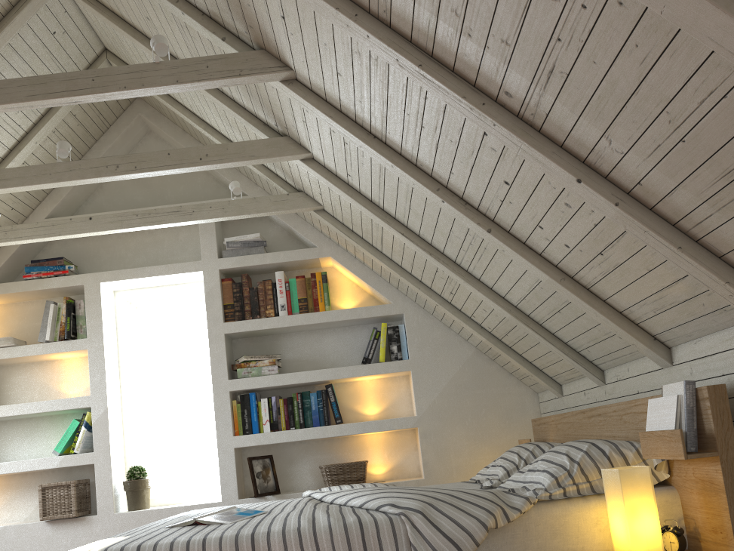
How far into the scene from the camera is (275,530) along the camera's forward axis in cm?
179

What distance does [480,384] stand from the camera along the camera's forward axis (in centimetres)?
370

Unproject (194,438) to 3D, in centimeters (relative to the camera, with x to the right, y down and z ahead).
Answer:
(-107, 100, 399)

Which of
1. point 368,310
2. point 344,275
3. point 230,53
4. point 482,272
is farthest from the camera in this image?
point 344,275

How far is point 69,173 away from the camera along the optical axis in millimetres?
2817

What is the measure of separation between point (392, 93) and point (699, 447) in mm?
1252

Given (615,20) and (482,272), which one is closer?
(615,20)

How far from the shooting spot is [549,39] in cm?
131

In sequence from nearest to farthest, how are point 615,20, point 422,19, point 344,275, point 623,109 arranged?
point 615,20
point 623,109
point 422,19
point 344,275

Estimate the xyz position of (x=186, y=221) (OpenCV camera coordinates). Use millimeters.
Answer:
(-907, -267, 3396)

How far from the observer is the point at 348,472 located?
11.7 feet

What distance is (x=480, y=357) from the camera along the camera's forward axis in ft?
12.3

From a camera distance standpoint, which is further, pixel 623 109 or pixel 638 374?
pixel 638 374

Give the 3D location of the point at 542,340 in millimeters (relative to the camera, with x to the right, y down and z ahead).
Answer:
(712, 266, 2694)

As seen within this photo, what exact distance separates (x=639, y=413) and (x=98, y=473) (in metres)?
2.89

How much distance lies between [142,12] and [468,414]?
2.48m

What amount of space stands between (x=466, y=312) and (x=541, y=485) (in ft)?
4.33

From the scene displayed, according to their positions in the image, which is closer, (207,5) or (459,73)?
(459,73)

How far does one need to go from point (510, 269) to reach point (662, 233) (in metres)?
0.91

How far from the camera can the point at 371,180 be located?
2.63m

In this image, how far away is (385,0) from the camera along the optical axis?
158 centimetres

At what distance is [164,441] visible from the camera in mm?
3987

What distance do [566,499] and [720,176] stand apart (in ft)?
3.24
